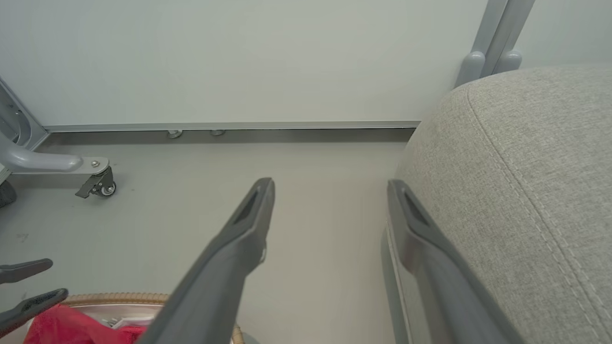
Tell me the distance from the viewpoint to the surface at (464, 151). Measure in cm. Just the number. 22.7
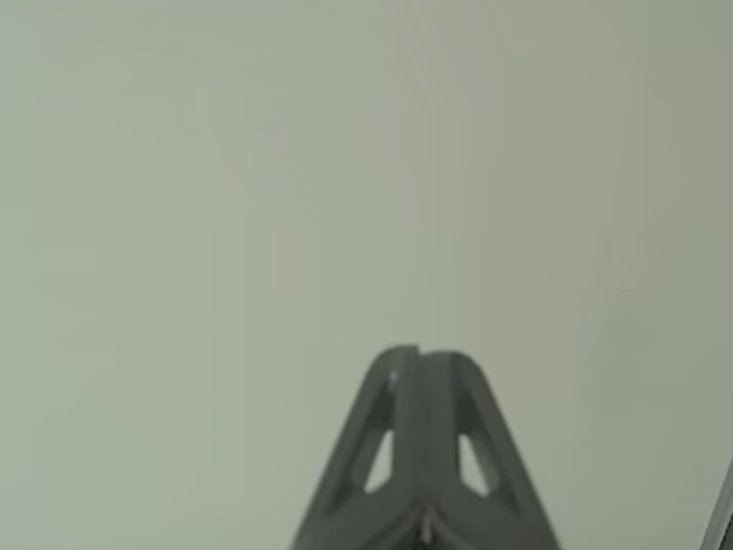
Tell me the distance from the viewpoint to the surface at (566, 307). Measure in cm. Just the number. 72.3
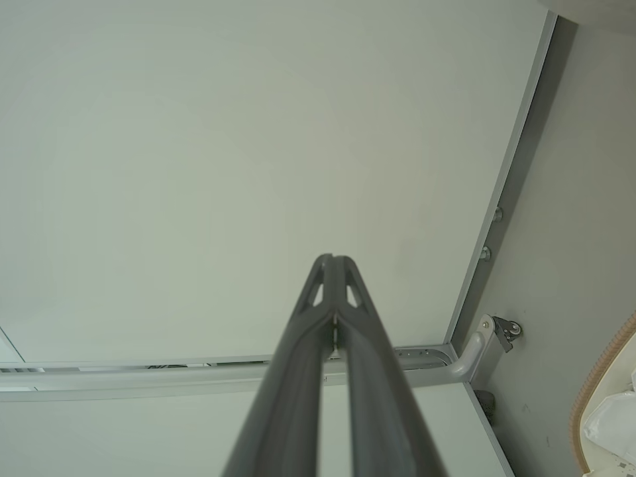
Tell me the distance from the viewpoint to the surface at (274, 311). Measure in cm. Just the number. 80.6
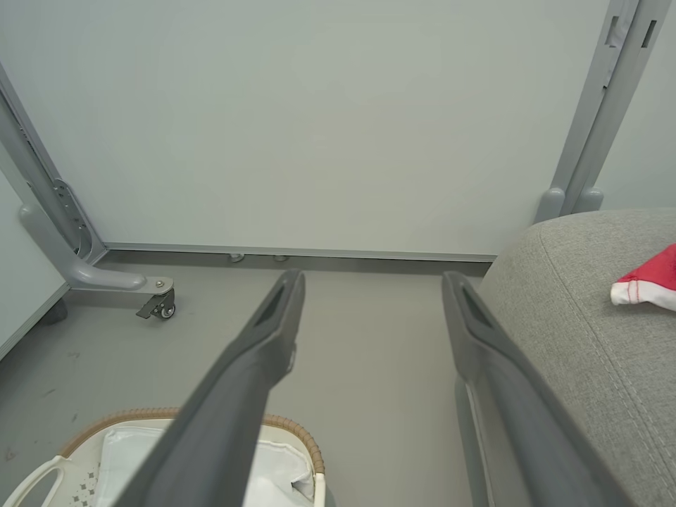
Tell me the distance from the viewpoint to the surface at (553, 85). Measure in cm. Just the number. 49.4
